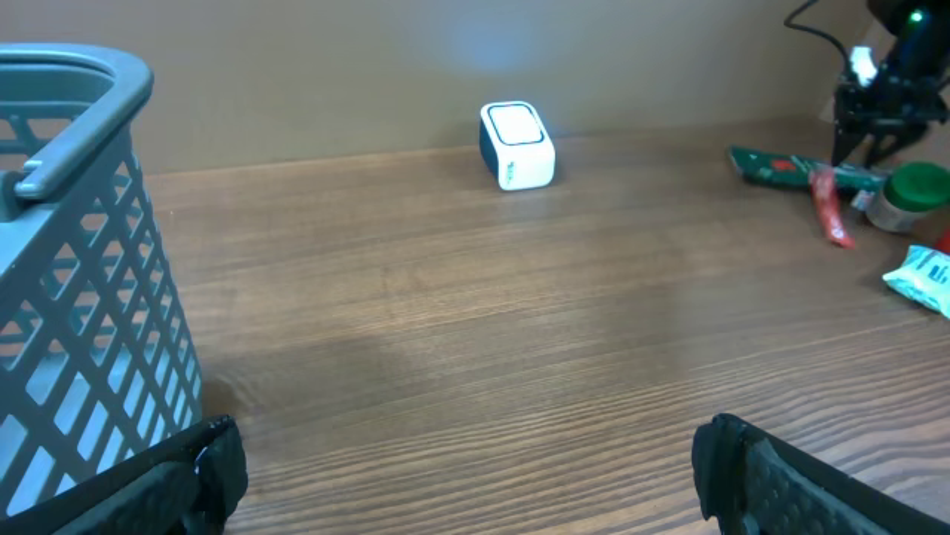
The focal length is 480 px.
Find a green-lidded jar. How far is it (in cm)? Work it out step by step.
Position in the image: (915, 193)
Edges: (893, 174), (923, 216)
Size in the image = sqrt((923 - 893)^2 + (216 - 174)^2) = 52 px
Physical size ≈ 6.7 cm
Depth = focal length * physical size / size in the image = 480 * 6.7 / 52 = 61.8 cm
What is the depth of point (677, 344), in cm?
50.2
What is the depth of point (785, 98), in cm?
93.9
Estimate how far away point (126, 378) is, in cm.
25.6
